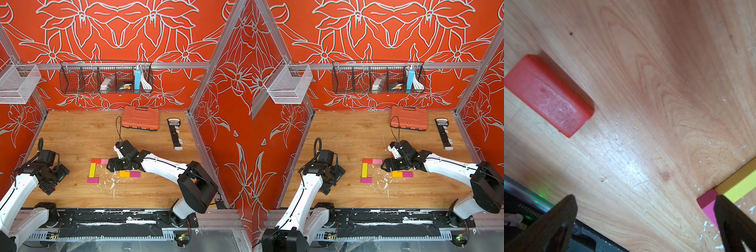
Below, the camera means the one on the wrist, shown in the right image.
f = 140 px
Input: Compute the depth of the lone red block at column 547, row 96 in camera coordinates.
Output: 11.1 centimeters, roughly.
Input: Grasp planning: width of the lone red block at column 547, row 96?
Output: Roughly 3.2 centimeters.
